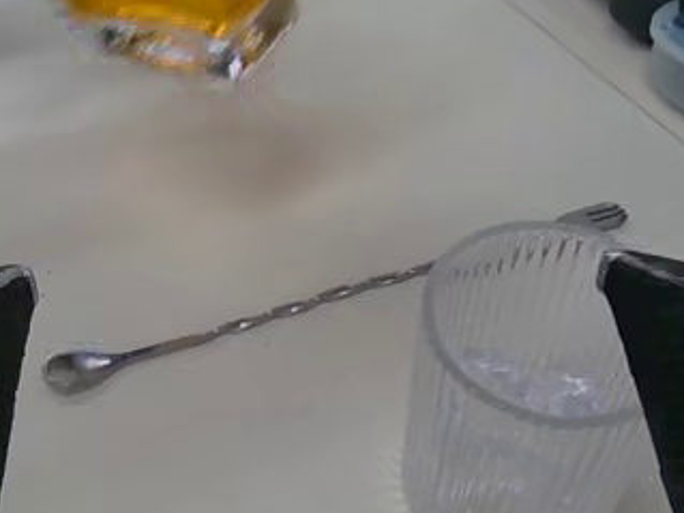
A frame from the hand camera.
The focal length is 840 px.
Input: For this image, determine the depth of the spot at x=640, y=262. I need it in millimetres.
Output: Approx. 100 millimetres
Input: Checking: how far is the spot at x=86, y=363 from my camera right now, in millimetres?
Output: Approx. 319 millimetres
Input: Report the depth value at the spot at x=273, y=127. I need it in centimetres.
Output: Approx. 41.8 centimetres
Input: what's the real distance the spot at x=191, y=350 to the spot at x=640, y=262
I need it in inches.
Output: Approx. 9.8 inches
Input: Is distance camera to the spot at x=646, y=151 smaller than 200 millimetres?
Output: No
